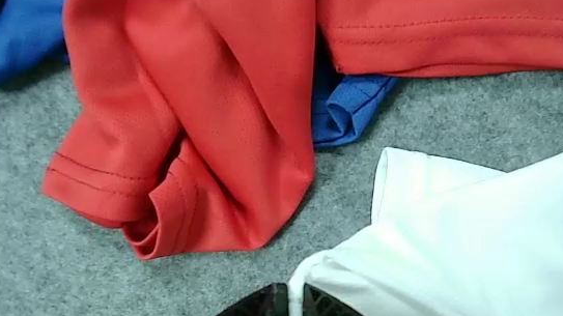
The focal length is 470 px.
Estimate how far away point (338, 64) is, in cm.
17.2
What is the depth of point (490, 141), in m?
0.190
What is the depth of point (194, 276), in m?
0.202
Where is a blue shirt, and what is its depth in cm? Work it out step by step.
Location: (345, 110)
Endpoints: (318, 147), (352, 76)
Span in the image = sqrt((352 - 318)**2 + (147 - 76)**2) = 79 px
Physical span ~ 3.1 cm
Distance = focal length * physical span / span in the image = 470 * 3.1 / 79 = 18.4 cm
